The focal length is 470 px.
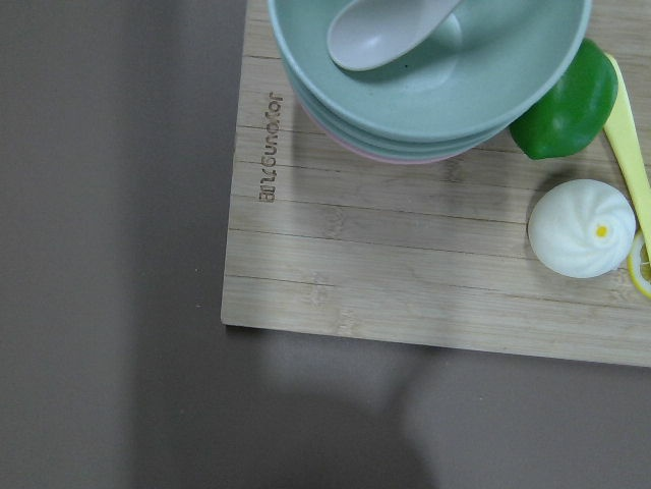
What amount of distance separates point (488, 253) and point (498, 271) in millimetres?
14

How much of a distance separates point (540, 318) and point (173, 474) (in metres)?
0.277

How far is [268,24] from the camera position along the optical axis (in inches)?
11.85

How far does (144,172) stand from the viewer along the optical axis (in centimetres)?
32.1

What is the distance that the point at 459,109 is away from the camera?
22.8 centimetres

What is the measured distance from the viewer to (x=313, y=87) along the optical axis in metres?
0.192

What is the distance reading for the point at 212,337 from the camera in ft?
1.071

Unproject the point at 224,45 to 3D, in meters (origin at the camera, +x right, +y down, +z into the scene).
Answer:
(-0.068, -0.131, 0.312)

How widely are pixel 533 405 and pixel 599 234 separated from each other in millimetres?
126

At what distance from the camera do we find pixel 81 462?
0.338 meters

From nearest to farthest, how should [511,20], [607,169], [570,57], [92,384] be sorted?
[570,57] → [511,20] → [607,169] → [92,384]

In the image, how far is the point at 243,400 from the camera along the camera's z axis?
0.328 meters

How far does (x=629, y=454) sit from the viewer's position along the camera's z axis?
0.317 meters

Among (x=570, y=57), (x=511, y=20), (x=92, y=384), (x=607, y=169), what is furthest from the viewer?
(x=92, y=384)

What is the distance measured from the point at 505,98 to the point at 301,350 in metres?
0.204

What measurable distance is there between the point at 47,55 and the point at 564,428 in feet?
1.418

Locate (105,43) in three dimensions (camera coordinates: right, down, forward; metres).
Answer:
(-0.149, -0.134, 0.316)

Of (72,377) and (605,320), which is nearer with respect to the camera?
(605,320)

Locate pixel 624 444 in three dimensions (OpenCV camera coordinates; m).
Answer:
(0.201, 0.136, 0.316)

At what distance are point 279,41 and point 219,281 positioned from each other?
0.178 metres

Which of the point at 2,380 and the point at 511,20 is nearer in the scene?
the point at 511,20

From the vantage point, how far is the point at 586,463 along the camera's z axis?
12.55 inches
